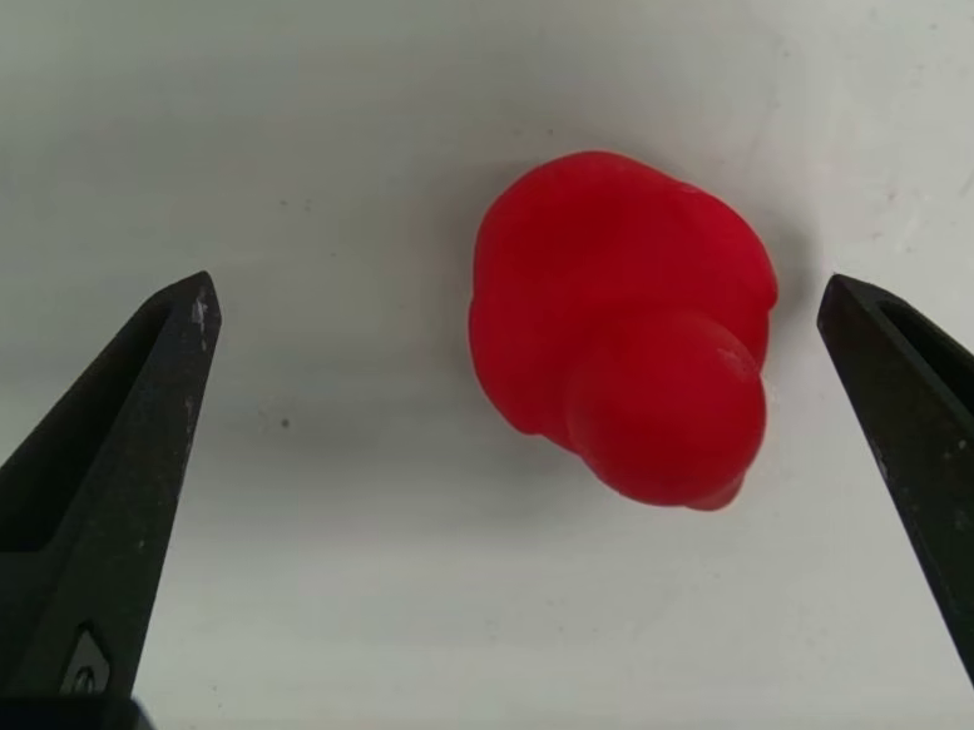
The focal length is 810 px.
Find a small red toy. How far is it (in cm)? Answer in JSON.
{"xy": [623, 302], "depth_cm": 10.9}
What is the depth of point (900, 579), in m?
0.147
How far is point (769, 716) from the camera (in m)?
0.157
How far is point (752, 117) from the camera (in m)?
0.127
